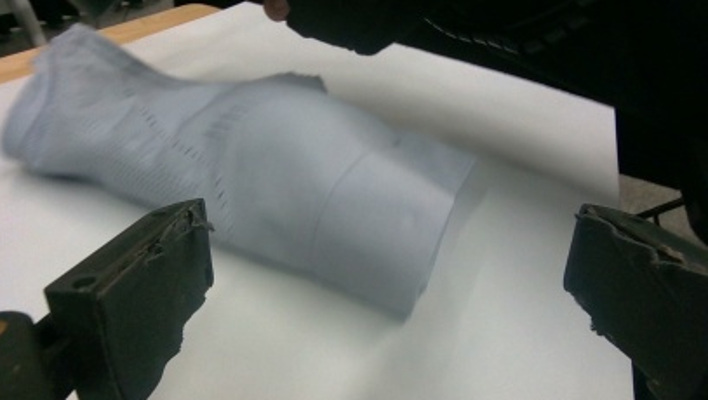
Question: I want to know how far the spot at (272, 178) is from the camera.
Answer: 200 millimetres.

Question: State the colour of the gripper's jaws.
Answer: The gripper's jaws are dark, close to black.

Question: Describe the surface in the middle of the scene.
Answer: It is a flat, smooth white surface, like a tabletop or board.

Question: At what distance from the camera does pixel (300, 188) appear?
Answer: 197 millimetres.

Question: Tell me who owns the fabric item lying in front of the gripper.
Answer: Can't tell from the photo.

